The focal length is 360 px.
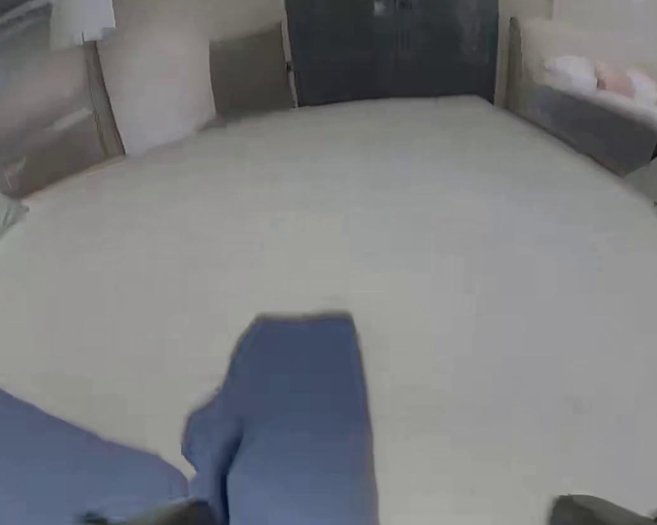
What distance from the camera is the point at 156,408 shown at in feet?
0.744

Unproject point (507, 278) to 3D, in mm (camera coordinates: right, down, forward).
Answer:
(154, 10, 285)

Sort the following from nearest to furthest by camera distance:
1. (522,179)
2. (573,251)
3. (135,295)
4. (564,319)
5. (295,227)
(564,319)
(573,251)
(135,295)
(295,227)
(522,179)

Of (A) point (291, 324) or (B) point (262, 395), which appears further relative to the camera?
(A) point (291, 324)

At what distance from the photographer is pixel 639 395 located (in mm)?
166

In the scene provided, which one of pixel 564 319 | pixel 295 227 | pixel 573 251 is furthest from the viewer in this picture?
pixel 295 227

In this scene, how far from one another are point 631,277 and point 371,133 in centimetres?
56.4

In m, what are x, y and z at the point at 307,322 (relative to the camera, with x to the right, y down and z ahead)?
(-0.016, 0.046, 0.273)

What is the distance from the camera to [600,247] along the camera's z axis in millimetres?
309

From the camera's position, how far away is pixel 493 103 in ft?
8.164

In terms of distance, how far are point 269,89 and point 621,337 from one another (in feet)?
5.945

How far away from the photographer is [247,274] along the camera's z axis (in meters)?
0.344

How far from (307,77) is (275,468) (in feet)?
8.580

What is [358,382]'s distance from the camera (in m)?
0.218

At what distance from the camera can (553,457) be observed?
150 mm

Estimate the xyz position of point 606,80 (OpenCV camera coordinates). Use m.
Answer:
(1.709, -1.330, 1.724)

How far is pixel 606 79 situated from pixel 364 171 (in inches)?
93.32

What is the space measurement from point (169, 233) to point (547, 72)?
8.791 feet

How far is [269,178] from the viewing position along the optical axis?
1.856ft

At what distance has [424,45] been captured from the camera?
2.260m

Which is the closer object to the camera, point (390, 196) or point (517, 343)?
point (517, 343)

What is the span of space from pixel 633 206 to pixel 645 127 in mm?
1309

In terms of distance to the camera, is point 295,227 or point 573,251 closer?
point 573,251
